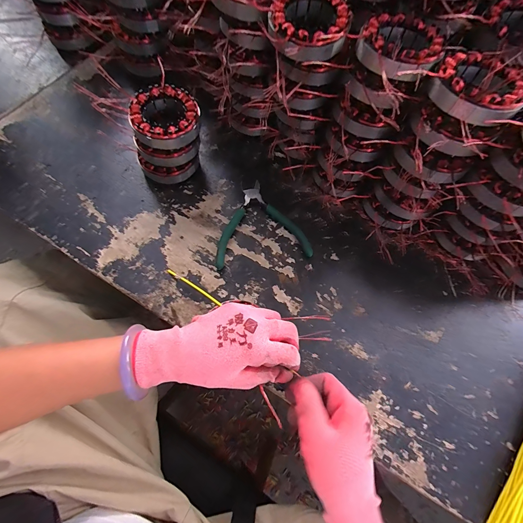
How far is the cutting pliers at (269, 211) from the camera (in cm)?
38.6
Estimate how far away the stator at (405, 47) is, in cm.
27.8
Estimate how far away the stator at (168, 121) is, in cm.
35.0
